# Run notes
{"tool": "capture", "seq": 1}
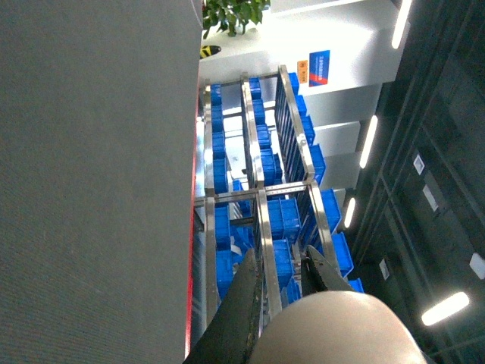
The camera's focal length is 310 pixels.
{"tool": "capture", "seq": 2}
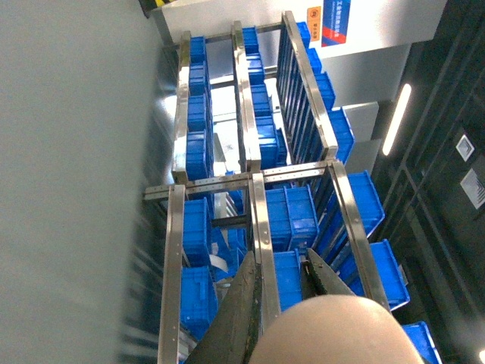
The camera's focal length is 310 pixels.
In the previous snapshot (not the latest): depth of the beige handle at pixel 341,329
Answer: 71 millimeters.
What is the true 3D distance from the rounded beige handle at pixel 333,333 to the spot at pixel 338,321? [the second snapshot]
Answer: 3 millimeters.
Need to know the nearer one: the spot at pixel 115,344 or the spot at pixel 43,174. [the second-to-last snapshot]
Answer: The spot at pixel 43,174.
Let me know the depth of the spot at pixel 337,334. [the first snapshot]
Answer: 70 millimeters.
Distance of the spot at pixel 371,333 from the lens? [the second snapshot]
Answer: 68 millimeters.
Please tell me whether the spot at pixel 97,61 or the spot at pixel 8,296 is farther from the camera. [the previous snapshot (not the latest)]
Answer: The spot at pixel 97,61.
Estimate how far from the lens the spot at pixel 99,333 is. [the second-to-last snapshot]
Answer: 303 millimeters.
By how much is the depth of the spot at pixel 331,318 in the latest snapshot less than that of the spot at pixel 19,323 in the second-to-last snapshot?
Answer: 143 millimeters.
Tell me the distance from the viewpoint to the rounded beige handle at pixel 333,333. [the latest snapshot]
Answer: 69 millimeters.
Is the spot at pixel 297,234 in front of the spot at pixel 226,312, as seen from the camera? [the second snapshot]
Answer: No.
